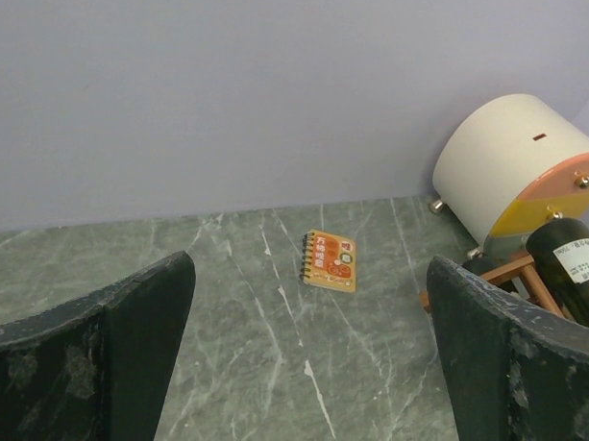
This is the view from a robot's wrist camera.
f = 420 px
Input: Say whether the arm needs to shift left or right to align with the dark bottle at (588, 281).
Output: Right.
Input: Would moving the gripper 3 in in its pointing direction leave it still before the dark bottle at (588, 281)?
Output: Yes.
